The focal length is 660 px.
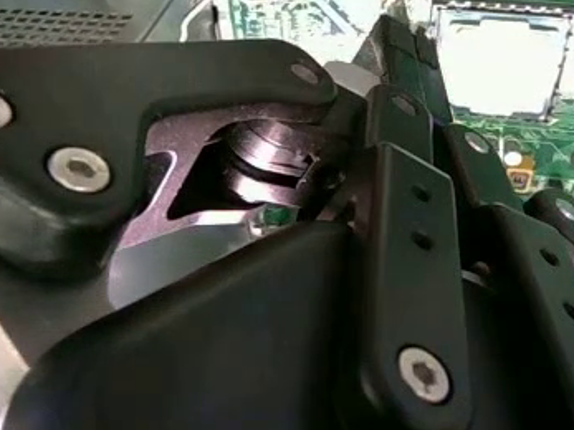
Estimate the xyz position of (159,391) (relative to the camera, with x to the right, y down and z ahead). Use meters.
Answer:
(-0.012, 0.016, 0.063)

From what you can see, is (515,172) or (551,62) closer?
(551,62)

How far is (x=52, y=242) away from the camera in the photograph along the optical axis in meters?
0.073

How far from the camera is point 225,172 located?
0.393ft

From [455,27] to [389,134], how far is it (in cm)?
9.2

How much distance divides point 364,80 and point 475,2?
69 mm

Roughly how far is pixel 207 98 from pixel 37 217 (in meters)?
0.037

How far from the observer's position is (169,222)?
0.355ft

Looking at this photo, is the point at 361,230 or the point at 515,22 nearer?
the point at 361,230

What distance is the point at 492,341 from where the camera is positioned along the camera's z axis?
0.293ft

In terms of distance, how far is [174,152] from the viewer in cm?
10.3

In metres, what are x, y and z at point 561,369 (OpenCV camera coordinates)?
(0.034, 0.019, 0.079)

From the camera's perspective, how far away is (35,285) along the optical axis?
2.99 inches

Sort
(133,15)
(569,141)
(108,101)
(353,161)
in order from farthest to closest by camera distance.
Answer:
1. (569,141)
2. (133,15)
3. (353,161)
4. (108,101)

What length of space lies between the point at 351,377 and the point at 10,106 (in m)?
0.050

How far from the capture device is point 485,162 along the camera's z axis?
12.9 cm

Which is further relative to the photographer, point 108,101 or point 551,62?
point 551,62

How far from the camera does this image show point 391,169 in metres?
0.099

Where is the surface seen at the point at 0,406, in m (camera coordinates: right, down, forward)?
(-0.030, 0.020, 0.072)

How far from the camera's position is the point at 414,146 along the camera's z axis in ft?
0.386

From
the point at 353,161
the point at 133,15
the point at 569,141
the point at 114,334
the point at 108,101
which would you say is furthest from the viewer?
the point at 569,141

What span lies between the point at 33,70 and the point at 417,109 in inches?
2.93
